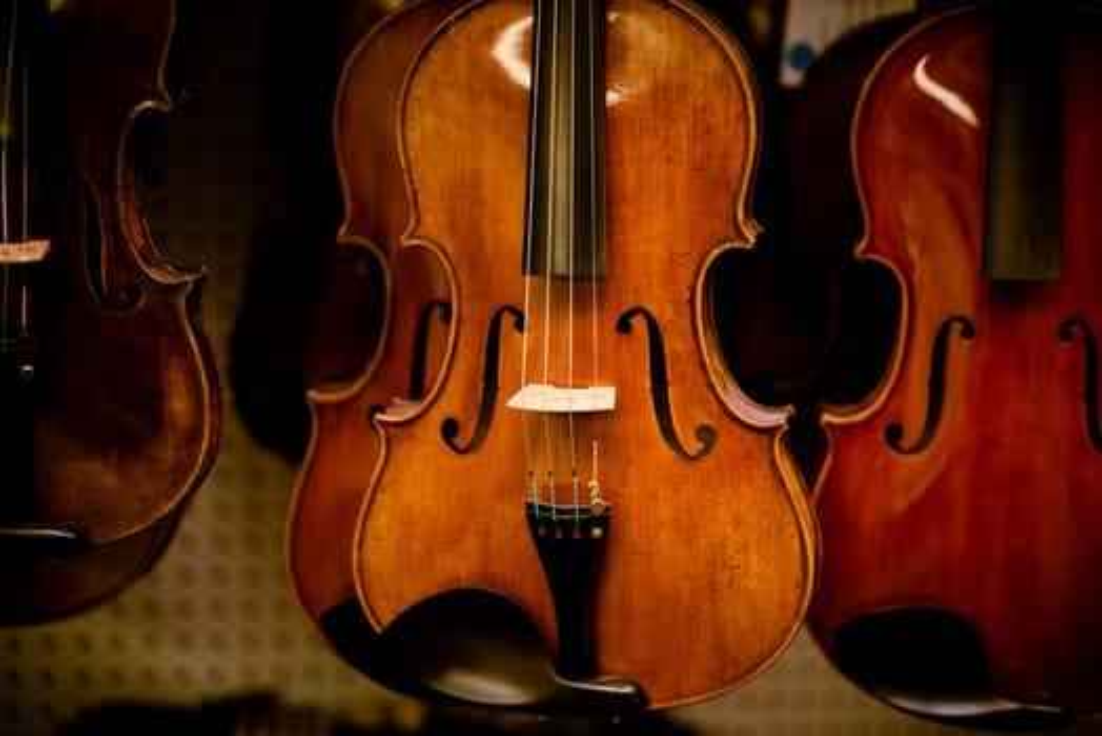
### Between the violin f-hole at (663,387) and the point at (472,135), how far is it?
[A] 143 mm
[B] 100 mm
A

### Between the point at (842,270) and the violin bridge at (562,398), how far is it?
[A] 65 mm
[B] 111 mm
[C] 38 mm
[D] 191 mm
D

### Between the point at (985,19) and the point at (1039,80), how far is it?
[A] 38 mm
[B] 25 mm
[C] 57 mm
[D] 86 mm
A

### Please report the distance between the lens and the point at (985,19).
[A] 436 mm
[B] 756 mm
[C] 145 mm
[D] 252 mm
B

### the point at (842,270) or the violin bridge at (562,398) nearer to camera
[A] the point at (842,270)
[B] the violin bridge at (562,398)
B

